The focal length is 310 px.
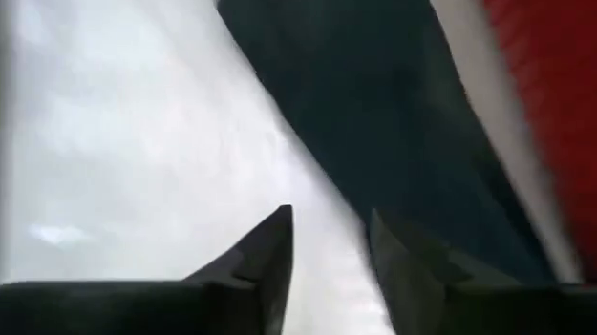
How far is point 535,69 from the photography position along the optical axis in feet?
1.193

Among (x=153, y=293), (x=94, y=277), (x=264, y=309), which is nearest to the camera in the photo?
(x=153, y=293)

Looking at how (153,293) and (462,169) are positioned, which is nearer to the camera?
(153,293)

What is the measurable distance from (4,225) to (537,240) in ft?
2.177

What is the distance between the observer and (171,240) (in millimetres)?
382

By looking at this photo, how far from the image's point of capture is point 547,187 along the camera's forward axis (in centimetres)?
38.9

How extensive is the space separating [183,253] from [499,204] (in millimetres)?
399

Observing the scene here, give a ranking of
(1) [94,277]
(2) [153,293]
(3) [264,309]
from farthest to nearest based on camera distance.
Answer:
1. (1) [94,277]
2. (3) [264,309]
3. (2) [153,293]

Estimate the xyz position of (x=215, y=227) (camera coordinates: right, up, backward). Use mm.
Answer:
(-104, -76, -387)

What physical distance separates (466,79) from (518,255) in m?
0.235

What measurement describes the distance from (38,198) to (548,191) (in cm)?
65.2

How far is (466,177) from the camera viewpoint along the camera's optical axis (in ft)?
1.275

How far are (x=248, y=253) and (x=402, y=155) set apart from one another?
35.6 centimetres

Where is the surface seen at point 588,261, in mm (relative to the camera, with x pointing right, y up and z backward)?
(344, -112, -360)

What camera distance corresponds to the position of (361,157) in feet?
1.248

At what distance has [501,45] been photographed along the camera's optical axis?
0.408 m

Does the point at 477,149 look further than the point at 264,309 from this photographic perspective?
Yes

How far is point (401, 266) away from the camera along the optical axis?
7.8cm

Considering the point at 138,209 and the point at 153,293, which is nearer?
the point at 153,293

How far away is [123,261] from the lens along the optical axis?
37.8 centimetres

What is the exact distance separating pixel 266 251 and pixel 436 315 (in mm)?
38

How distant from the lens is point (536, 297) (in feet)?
0.127

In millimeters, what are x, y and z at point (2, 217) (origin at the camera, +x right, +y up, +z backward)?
(-371, -62, -385)
